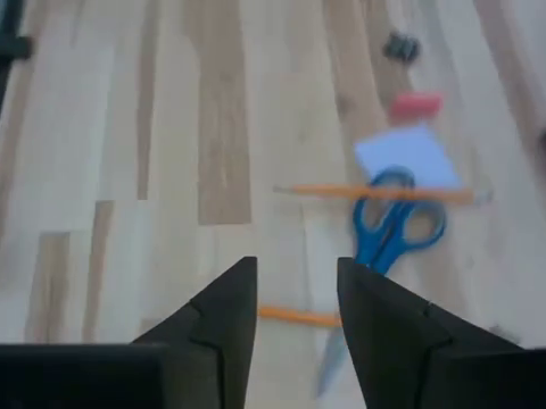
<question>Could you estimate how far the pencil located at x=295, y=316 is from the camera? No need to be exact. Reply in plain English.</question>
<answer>About 11 inches from the camera.</answer>
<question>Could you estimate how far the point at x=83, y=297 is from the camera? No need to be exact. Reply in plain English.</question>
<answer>About 11 inches from the camera.</answer>
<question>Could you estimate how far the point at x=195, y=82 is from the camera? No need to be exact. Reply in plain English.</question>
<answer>About 14 inches from the camera.</answer>
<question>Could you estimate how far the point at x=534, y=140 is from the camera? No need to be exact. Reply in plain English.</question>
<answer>About 14 inches from the camera.</answer>
